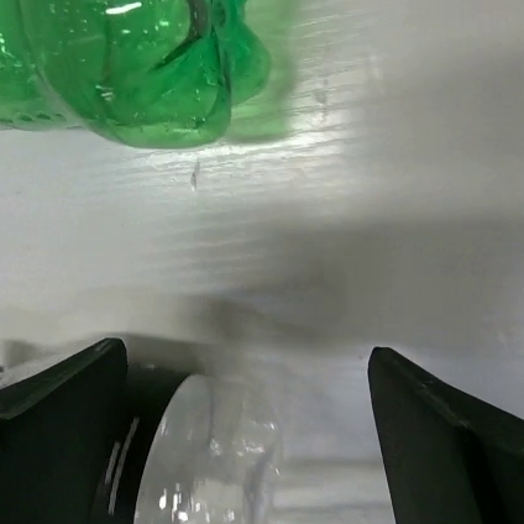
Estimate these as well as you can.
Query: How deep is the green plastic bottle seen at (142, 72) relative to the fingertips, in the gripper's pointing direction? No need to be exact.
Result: roughly 1 in
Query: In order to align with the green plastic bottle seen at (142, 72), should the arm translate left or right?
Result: left
